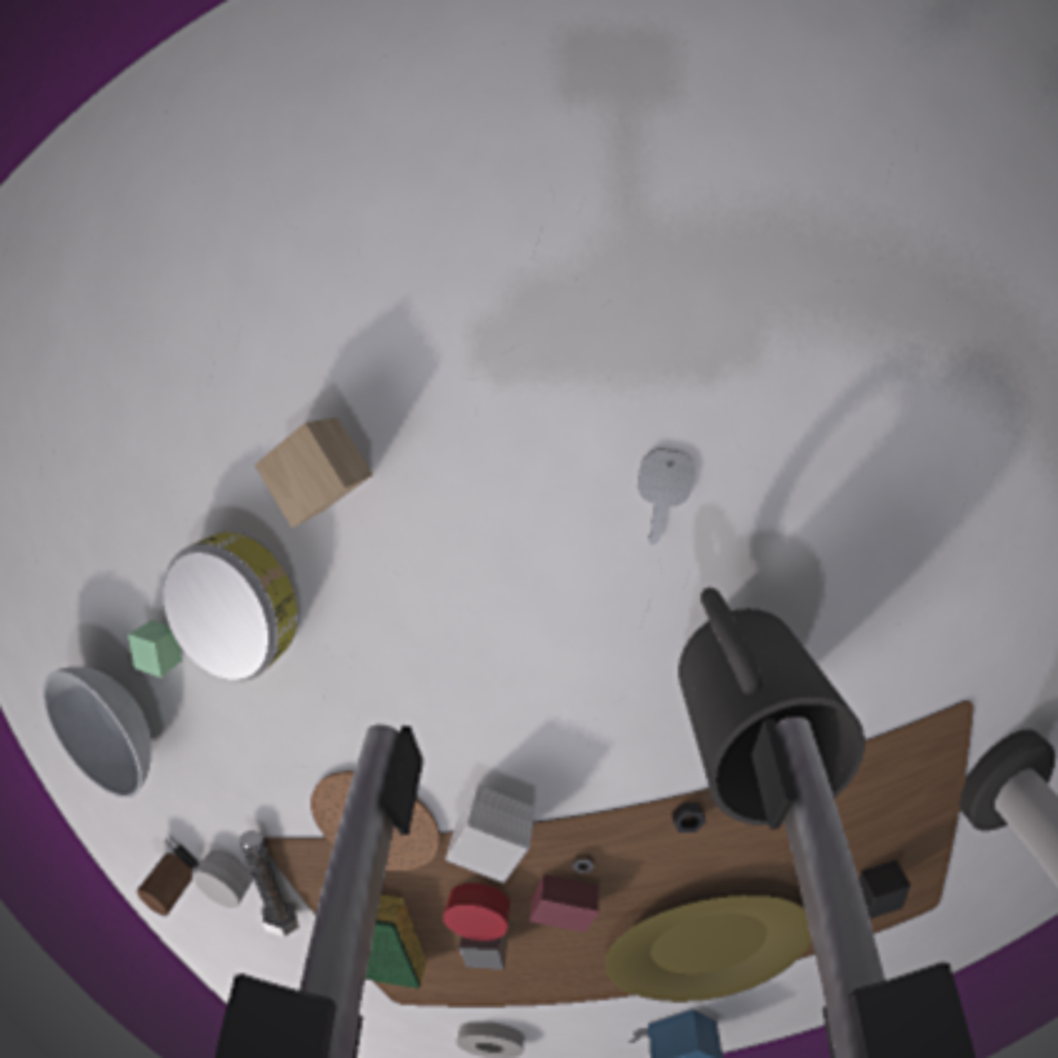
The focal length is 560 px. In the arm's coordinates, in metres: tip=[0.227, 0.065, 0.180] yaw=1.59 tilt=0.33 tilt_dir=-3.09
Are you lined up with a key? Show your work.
Key: pixel (664, 486)
Spot straight below the gripper: (588, 542)
Offset right in the image ≈ 0.038 m
Offset up in the image ≈ 0.029 m
Image right, in the arm's axes = (cos(yaw), sin(yaw)) = (cos(1.59), sin(1.59)) = (-0.019, 1.000)
Image up, in the arm's axes = (-sin(yaw), cos(yaw)) = (-1.000, -0.019)
Move = offset right * image right + offset up * image up = 0.038 * (-0.019, 1.000) + 0.029 * (-1.000, -0.019) = (-0.030, 0.037) m
New position = tip + move = (0.227, 0.065) + (-0.030, 0.037) = (0.197, 0.102) m
Distance to move = sqrt((-0.030)^2 + 0.037^2) = 0.048 m
Lined up (within 0.02 m)? 0.048 >= 0.02, so no
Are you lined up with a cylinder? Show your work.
Cylinder: pixel (476, 911)
Spot straight below the gripper: (588, 542)
Offset right in the image ≈ -0.083 m
Offset up in the image ≈ -0.269 m
Image right, in the arm's axes = (cos(yaw), sin(yaw)) = (cos(1.59), sin(1.59)) = (-0.019, 1.000)
Image up, in the arm's axes = (-sin(yaw), cos(yaw)) = (-1.000, -0.019)
Move = offset right * image right + offset up * image up = -0.083 * (-0.019, 1.000) + (-0.269) * (-1.000, -0.019) = (0.271, -0.078) m
New position = tip + move = (0.227, 0.065) + (0.271, -0.078) = (0.498, -0.013) m
Distance to move = sqrt(0.271^2 + (-0.078)^2) = 0.282 m
Lined up (within 0.02 m)? 0.282 >= 0.02, so no
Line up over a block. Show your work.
Block: pixel (566, 904)
Spot straight below the gripper: (588, 542)
Offset right in the image ≈ -0.018 m
Offset up in the image ≈ -0.253 m
Image right, in the arm's axes = (cos(yaw), sin(yaw)) = (cos(1.59), sin(1.59)) = (-0.019, 1.000)
Image up, in the arm's axes = (-sin(yaw), cos(yaw)) = (-1.000, -0.019)
Move = offset right * image right + offset up * image up = -0.018 * (-0.019, 1.000) + (-0.253) * (-1.000, -0.019) = (0.253, -0.013) m
New position = tip + move = (0.227, 0.065) + (0.253, -0.013) = (0.480, 0.052) m
Distance to move = sqrt(0.253^2 + (-0.013)^2) = 0.253 m
Lined up to begin with (within 0.02 m)? 0.253 >= 0.02, so no
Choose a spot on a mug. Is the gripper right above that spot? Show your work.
Mug: pixel (754, 699)
Spot straight below the gripper: (588, 542)
Offset right in the image ≈ 0.067 m
Offset up in the image ≈ -0.044 m
Image right, in the arm's axes = (cos(yaw), sin(yaw)) = (cos(1.59), sin(1.59)) = (-0.019, 1.000)
Image up, in the arm's axes = (-sin(yaw), cos(yaw)) = (-1.000, -0.019)
Move = offset right * image right + offset up * image up = 0.067 * (-0.019, 1.000) + (-0.044) * (-1.000, -0.019) = (0.043, 0.068) m
New position = tip + move = (0.227, 0.065) + (0.043, 0.068) = (0.270, 0.133) m
Distance to move = sqrt(0.043^2 + 0.068^2) = 0.080 m
Lined up (within 0.02 m)? 0.080 >= 0.02, so no
